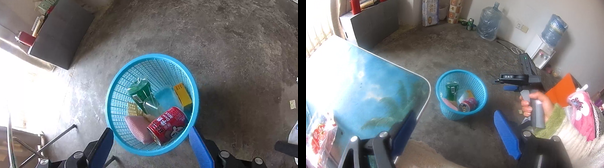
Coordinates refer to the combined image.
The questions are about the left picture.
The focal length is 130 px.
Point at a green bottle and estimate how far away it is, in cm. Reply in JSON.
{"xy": [140, 92], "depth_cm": 33.7}
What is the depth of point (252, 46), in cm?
38.9
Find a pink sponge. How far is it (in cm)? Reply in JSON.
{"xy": [137, 129], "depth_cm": 31.9}
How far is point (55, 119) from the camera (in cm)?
91.1
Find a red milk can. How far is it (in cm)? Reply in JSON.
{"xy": [167, 125], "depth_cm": 28.9}
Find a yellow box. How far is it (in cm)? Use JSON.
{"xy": [183, 94], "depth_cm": 36.1}
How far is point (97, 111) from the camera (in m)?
0.668
